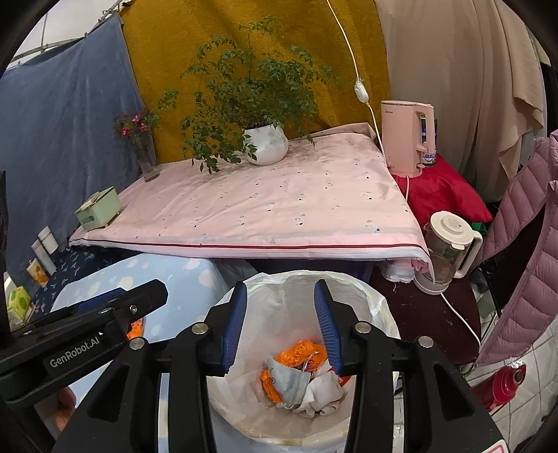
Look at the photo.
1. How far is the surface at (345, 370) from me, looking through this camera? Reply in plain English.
The range from the camera to the surface at (345, 370) is 2.5 in.
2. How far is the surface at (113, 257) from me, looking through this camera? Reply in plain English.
The range from the camera to the surface at (113, 257) is 29.1 in.
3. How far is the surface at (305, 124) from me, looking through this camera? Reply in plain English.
The range from the camera to the surface at (305, 124) is 32.6 in.
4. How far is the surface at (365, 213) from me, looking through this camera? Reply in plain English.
The range from the camera to the surface at (365, 213) is 14.9 in.
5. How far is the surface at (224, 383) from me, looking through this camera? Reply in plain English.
The range from the camera to the surface at (224, 383) is 8.1 in.
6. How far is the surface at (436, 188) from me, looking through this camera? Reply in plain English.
The range from the camera to the surface at (436, 188) is 20.6 in.
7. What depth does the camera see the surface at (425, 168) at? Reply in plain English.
The surface at (425, 168) sits 23.4 in from the camera.
